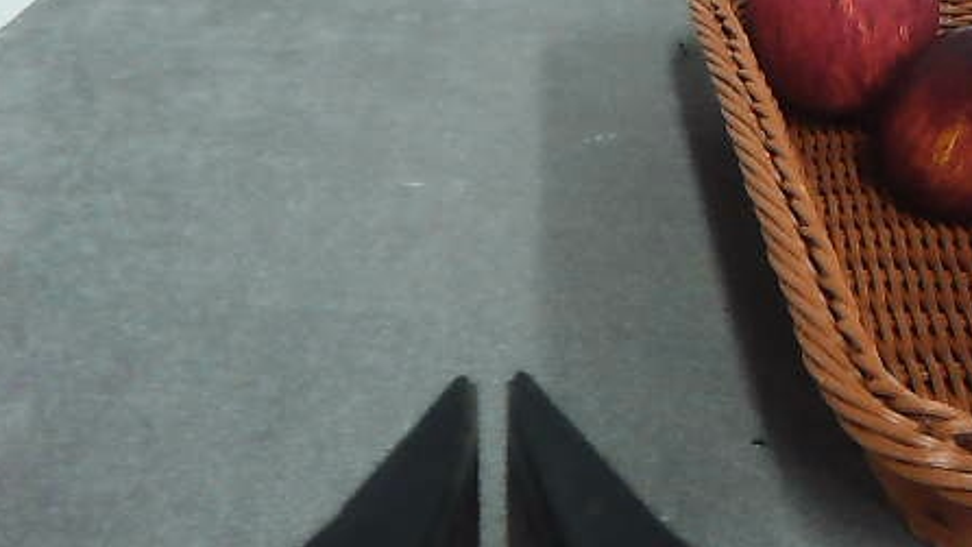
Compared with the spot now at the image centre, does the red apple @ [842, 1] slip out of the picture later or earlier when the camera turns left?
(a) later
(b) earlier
(b) earlier
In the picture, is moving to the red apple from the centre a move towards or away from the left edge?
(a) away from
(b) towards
(a) away from
